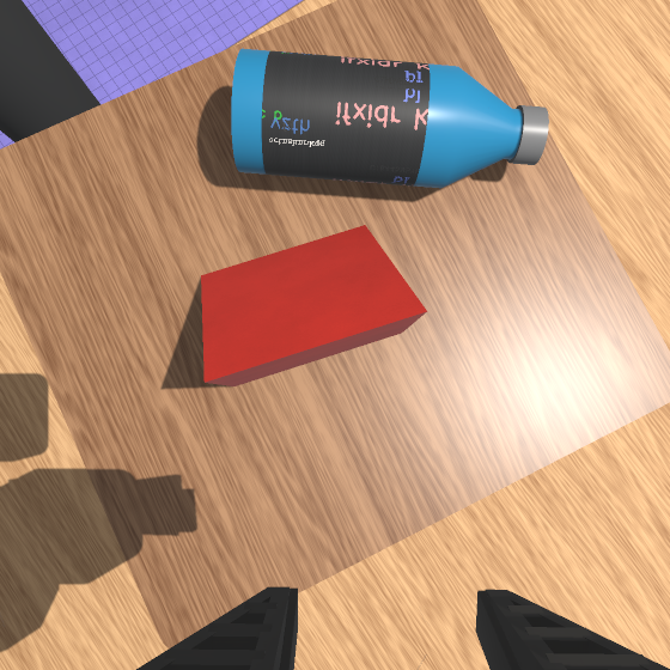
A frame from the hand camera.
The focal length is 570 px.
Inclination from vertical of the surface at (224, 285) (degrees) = 39
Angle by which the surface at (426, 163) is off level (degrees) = 61
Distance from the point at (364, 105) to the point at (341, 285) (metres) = 0.09
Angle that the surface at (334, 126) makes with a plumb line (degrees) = 58
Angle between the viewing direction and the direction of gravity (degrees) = 6
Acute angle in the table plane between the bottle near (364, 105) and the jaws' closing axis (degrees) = 4
